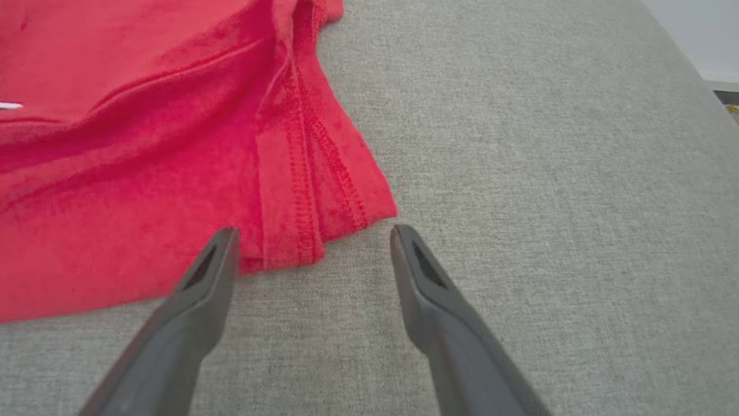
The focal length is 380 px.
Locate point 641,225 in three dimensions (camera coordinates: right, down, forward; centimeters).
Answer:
(12.3, 0.8, 18.6)

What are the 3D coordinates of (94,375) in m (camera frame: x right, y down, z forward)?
(-0.088, 0.054, 0.114)

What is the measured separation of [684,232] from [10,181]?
28.3cm

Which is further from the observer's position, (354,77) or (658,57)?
(658,57)

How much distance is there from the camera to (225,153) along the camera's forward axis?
0.15 meters

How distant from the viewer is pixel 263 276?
13.7 cm

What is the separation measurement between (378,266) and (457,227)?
3.8 cm

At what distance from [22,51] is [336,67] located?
14.7 centimetres

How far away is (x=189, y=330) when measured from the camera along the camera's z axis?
7.3 centimetres

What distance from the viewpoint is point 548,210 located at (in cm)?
17.7

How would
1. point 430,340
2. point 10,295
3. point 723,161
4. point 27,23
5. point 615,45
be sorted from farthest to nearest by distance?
1. point 615,45
2. point 723,161
3. point 27,23
4. point 10,295
5. point 430,340

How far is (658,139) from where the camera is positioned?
220 mm

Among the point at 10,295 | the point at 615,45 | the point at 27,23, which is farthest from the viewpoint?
the point at 615,45

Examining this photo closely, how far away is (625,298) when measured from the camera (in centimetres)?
16.6

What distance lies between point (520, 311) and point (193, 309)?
0.401 ft

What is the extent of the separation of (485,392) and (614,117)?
0.21 m

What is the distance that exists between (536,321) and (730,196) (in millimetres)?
148

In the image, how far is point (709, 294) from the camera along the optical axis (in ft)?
0.58

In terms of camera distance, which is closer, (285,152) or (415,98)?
(285,152)

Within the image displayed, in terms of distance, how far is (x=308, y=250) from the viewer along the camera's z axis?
136 millimetres

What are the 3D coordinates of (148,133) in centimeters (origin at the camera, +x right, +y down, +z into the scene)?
(-8.4, -2.8, 13.5)

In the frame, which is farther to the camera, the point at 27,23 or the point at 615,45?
the point at 615,45

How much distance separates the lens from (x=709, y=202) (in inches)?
8.07
